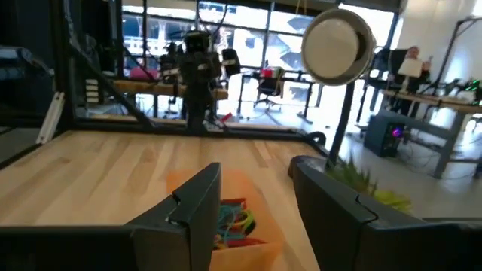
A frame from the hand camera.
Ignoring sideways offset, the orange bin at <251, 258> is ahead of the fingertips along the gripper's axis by 10.6 centimeters.
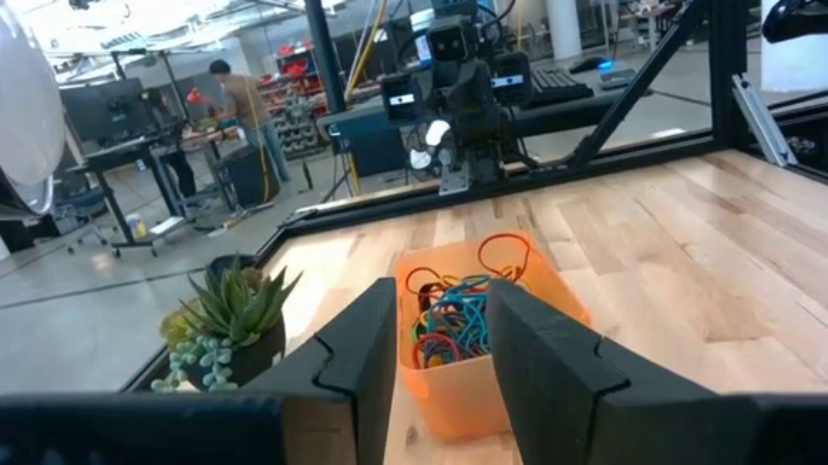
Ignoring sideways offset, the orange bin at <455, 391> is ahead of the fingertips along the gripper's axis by 10.3 centimeters.
